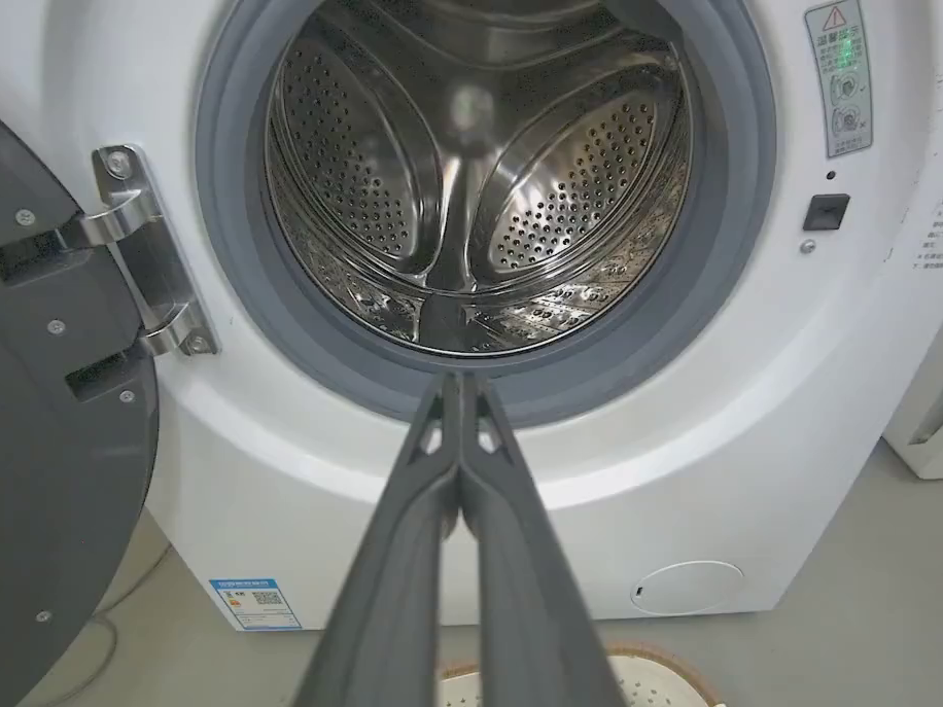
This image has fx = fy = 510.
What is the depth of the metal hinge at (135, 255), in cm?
29.1
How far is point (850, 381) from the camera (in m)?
0.354
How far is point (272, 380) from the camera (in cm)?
38.1
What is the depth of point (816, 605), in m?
0.584
